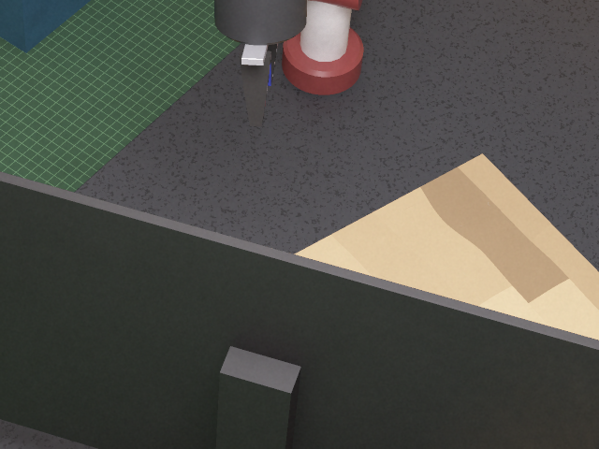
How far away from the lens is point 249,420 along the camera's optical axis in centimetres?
143.4

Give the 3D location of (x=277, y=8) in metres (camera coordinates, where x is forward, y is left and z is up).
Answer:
(1.466, 0.017, 0.166)

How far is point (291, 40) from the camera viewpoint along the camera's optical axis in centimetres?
194.9

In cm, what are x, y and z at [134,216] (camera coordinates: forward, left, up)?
(133.0, 11.6, 0.6)

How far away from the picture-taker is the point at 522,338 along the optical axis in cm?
130.0

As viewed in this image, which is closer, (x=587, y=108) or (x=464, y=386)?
(x=464, y=386)

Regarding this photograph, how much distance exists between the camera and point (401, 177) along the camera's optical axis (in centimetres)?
189.0

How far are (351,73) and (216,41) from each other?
1.201 m

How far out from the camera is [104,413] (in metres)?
1.543

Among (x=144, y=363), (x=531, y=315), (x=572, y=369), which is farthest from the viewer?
(x=531, y=315)

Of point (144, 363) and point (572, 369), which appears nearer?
point (572, 369)

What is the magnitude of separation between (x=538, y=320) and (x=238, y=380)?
47.8 centimetres

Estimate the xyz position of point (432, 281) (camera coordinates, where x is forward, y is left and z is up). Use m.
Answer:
(1.812, -0.127, -0.054)

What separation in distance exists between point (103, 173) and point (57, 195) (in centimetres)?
53.3

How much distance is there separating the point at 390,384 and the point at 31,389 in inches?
12.87

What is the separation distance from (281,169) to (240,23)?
0.426 metres

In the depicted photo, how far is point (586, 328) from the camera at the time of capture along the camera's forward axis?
1.788 metres

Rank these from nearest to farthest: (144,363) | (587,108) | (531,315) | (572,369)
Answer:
(572,369) → (144,363) → (531,315) → (587,108)

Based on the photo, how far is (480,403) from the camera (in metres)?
1.374

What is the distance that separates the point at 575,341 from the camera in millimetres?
1287

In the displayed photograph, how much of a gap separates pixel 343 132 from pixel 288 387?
0.574 m

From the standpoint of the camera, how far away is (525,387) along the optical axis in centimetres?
134.2

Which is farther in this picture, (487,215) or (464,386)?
(487,215)
